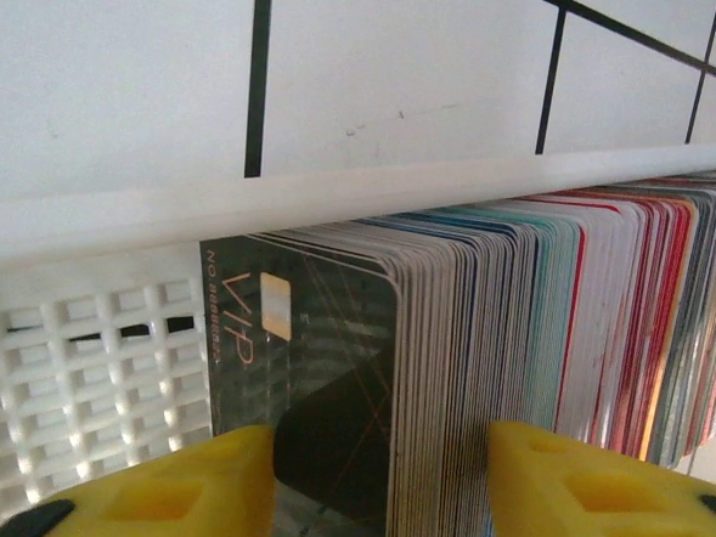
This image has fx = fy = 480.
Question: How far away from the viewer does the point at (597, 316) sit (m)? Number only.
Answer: 0.100

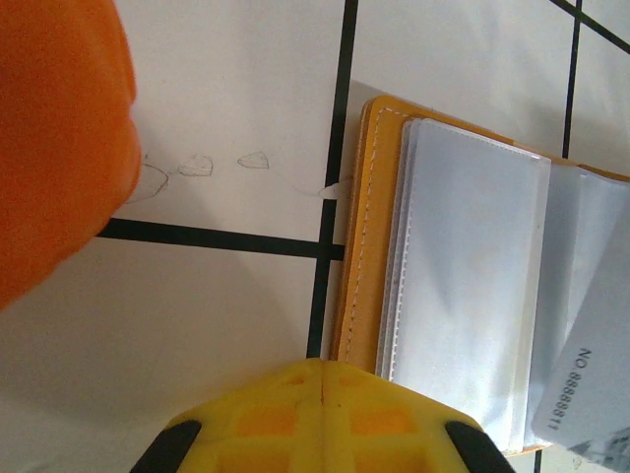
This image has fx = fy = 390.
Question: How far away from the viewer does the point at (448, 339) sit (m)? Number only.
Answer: 0.107

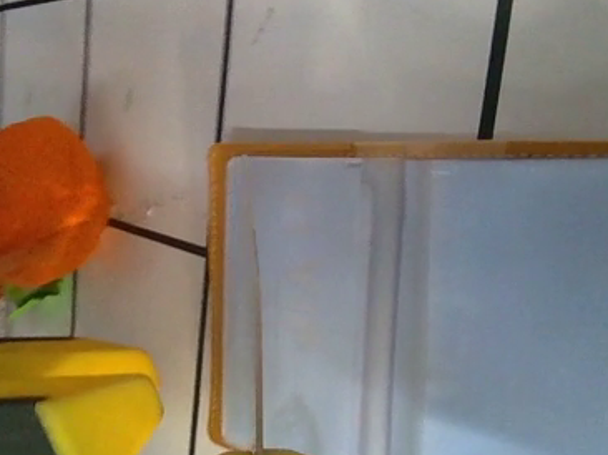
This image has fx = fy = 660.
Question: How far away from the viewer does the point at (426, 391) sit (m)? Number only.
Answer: 0.163

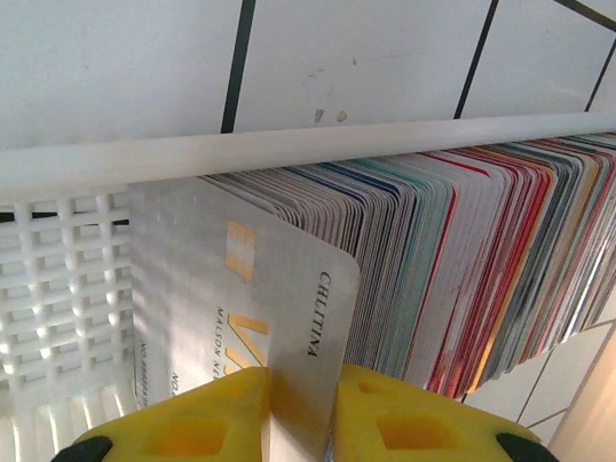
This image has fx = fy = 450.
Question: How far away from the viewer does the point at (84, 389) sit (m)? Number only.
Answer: 0.138

